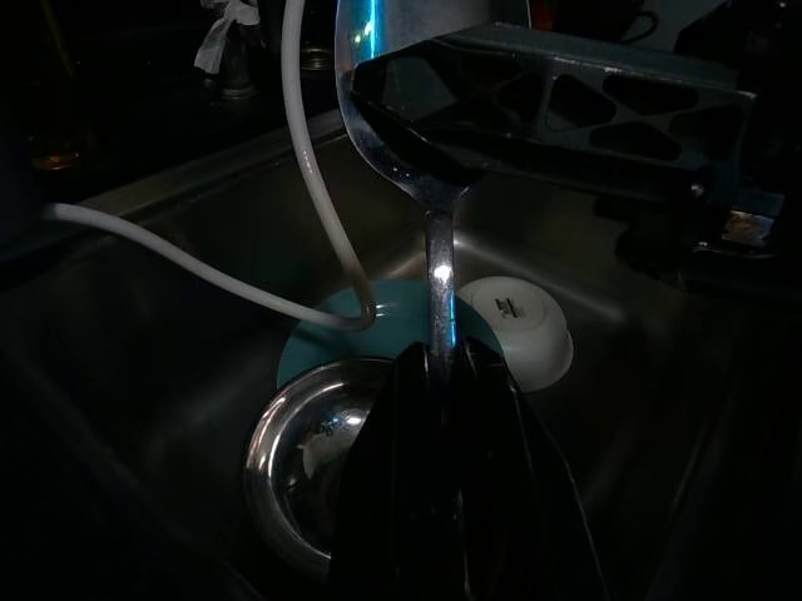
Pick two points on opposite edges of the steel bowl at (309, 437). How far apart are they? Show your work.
Real size ~ 13.6 cm
Endpoints: (275, 551), (333, 363)
Size in the image = sqrt((333 - 275)**2 + (551 - 363)**2) = 197 px
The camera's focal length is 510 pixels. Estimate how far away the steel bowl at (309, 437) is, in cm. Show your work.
Distance from the camera = focal length * real size / size in the image = 510 * 13.6 / 197 = 35.2 cm
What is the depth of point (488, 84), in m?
0.088
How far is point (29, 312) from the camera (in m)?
0.292
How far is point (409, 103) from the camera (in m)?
0.096
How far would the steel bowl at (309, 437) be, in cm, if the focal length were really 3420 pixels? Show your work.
Distance from the camera = focal length * real size / size in the image = 3420 * 13.6 / 197 = 236.1 cm
